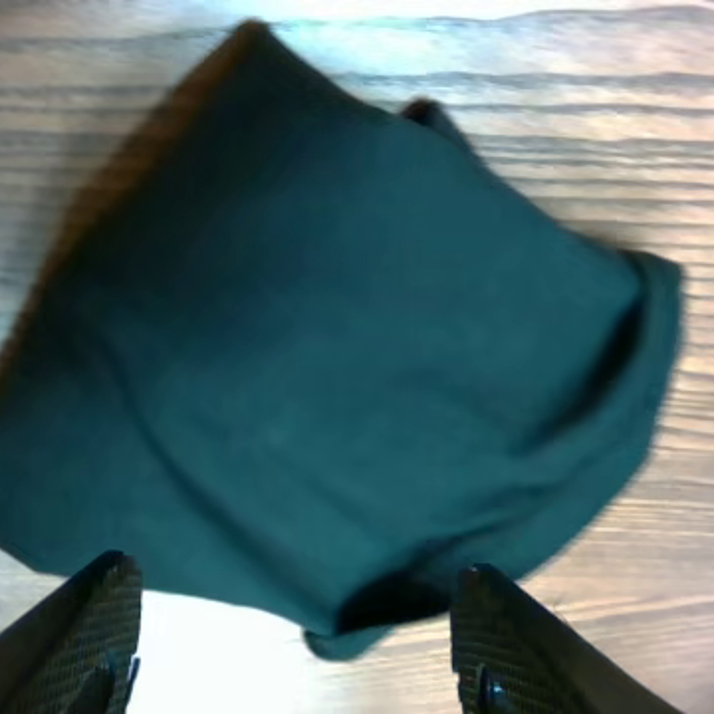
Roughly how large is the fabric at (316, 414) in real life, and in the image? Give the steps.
Actual size ≈ 19.4 cm
Opposite edges: (195, 594), (483, 167)
Size in pixels = √((483 − 195)² + (594 − 167)²) = 515 px
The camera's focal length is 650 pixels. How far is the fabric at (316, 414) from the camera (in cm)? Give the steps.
Depth = focal length × actual size / size in pixels = 650 × 19.4 / 515 = 24.5 cm
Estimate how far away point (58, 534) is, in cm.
23.4
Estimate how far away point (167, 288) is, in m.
0.200
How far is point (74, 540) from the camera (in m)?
0.236
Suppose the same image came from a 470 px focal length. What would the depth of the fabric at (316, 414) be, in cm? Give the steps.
Depth = focal length × actual size / size in pixels = 470 × 19.4 / 515 = 17.7 cm
